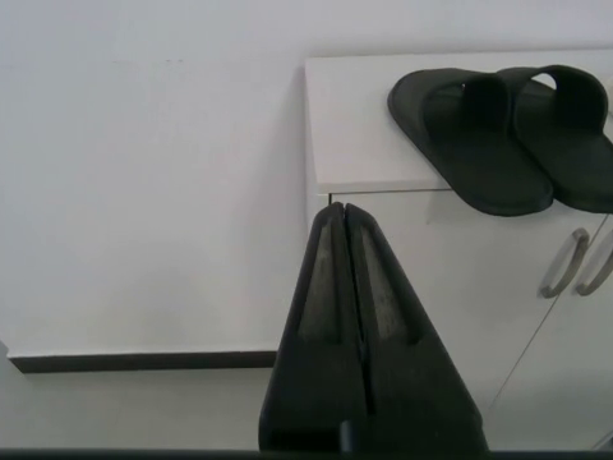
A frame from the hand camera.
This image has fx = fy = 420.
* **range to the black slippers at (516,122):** 27.4 cm
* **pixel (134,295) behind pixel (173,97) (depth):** 21.1 cm
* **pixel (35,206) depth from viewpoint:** 51.7 cm
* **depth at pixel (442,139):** 26.2 cm
